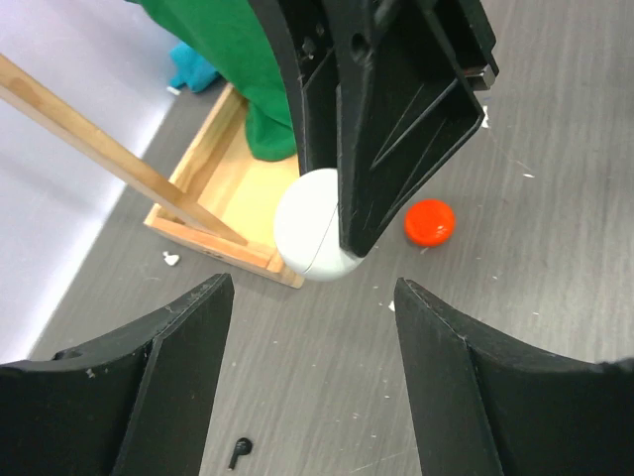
Between pixel [203, 174] and pixel [120, 189], the one that comes first in depth is pixel [203, 174].
Pixel [38, 21] sits 22 inches from the camera.
A straight line from pixel [269, 235] to pixel [162, 434] would be 15 inches long.
The distance from the camera to pixel [269, 235] comes out to 19 inches.
Pixel [55, 115] has a depth from the camera of 11 inches.
Pixel [251, 267] and pixel [38, 21] sit about 19 inches from each other.
